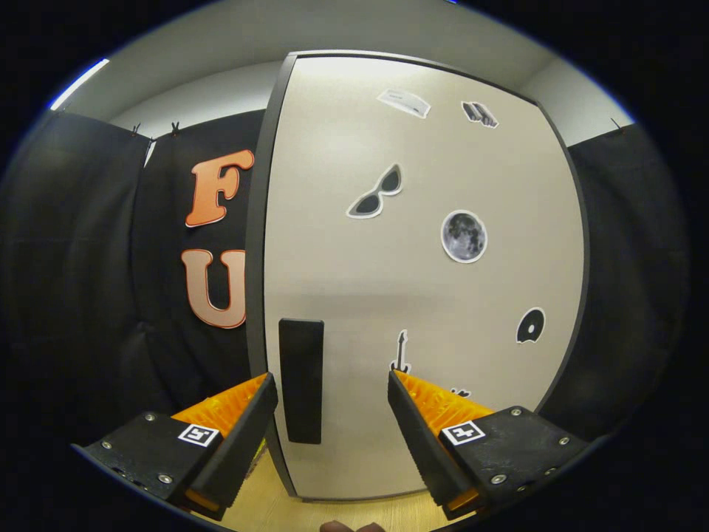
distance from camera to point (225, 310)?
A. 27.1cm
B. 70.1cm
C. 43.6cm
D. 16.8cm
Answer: B.
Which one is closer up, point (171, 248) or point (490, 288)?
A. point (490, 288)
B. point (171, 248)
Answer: A.
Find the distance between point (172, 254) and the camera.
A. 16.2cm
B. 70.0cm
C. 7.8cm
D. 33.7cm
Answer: B.
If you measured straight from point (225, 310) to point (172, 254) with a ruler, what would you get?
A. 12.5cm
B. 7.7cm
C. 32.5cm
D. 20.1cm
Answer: C.
